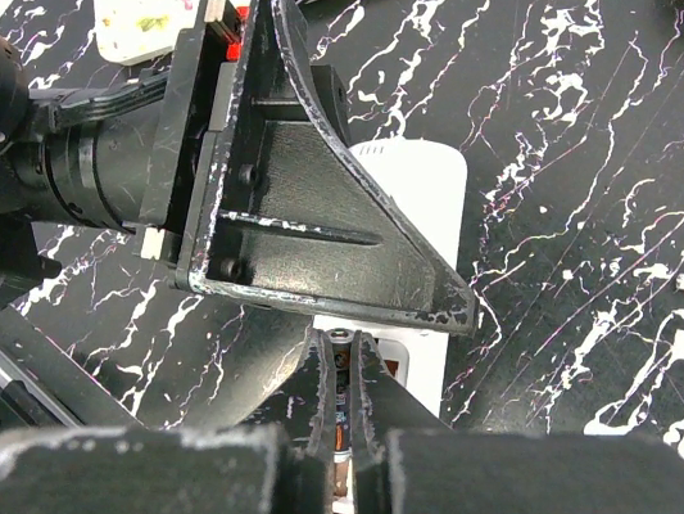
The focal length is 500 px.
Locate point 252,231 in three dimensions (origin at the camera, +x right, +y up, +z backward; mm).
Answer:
(-29, 8, -162)

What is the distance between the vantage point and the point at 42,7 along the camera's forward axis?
52.3cm

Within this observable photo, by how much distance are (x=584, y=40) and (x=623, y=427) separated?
0.915 ft

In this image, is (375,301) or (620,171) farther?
(620,171)

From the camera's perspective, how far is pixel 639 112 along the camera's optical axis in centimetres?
35.3

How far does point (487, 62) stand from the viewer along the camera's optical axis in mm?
392

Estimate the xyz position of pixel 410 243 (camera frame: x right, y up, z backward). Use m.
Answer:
(0.020, 0.004, -0.150)

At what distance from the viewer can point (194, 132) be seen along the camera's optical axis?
0.16m

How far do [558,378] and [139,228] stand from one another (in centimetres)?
27.1

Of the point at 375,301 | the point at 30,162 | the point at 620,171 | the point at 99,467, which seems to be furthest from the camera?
the point at 620,171

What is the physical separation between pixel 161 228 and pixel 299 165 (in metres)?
0.05

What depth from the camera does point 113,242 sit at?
419mm

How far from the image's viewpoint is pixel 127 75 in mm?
470

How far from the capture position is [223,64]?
0.17m

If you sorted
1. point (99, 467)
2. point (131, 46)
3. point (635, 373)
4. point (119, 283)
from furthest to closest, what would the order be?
point (131, 46) > point (119, 283) > point (635, 373) > point (99, 467)

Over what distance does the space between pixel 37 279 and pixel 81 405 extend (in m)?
0.20

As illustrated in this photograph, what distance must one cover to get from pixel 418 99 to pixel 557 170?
4.64 inches

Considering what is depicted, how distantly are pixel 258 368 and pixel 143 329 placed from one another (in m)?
0.10

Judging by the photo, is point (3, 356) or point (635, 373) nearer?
point (635, 373)

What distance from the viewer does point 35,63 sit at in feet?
1.65

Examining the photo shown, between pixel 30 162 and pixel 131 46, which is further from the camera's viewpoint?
pixel 131 46

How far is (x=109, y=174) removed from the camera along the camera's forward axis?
17.9cm

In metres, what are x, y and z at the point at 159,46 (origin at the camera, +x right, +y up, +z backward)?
(-0.162, 0.186, -0.456)
